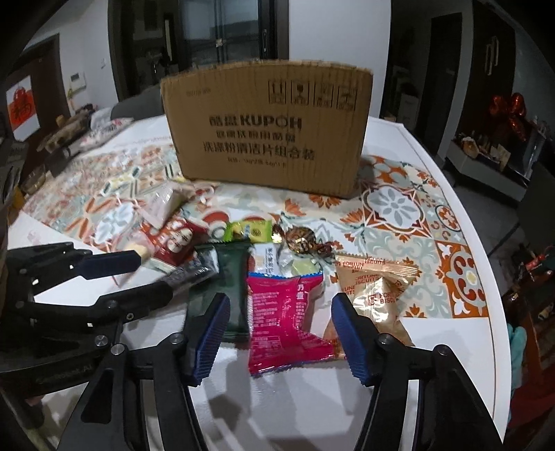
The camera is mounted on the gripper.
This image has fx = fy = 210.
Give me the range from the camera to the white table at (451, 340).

approximately 12.5 centimetres

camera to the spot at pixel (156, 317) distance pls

approximately 14.9 centimetres

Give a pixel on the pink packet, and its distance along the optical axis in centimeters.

(281, 319), 12.1 centimetres

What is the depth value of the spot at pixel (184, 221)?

approximately 22.3 centimetres

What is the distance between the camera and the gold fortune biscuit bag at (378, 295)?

approximately 12.3 centimetres

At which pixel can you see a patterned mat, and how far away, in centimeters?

(399, 208), 23.5 centimetres

